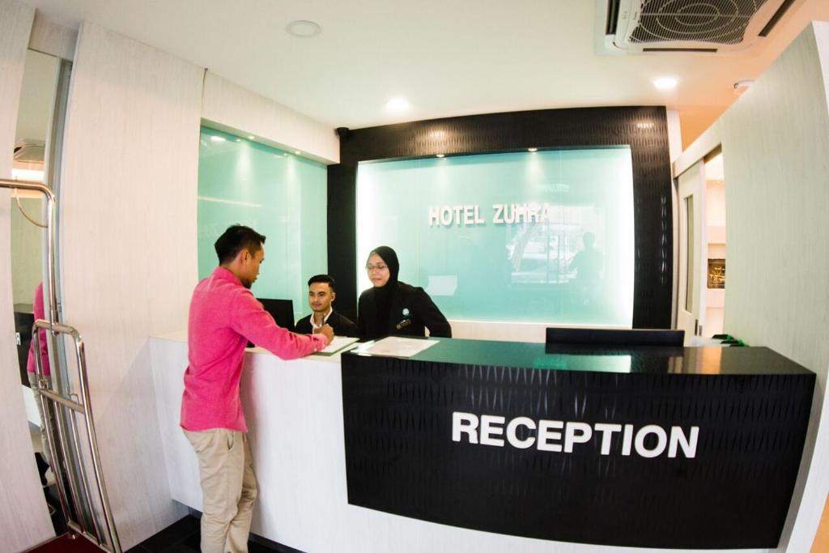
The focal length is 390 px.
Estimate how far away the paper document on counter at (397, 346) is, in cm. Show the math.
Endpoints: (356, 351), (438, 340)
True size ≈ 37.4 cm
Size in pixels = √((438 - 356)² + (351 - 340)²) = 83 px
Depth = focal length · true size / size in pixels = 390 · 37.4 / 83 = 175.7 cm
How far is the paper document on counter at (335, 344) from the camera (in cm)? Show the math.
Endpoints: (318, 354), (357, 338)
True size ≈ 22.1 cm
Size in pixels = √((357 - 318)² + (354 - 338)²) = 42 px
Depth = focal length · true size / size in pixels = 390 · 22.1 / 42 = 205.2 cm
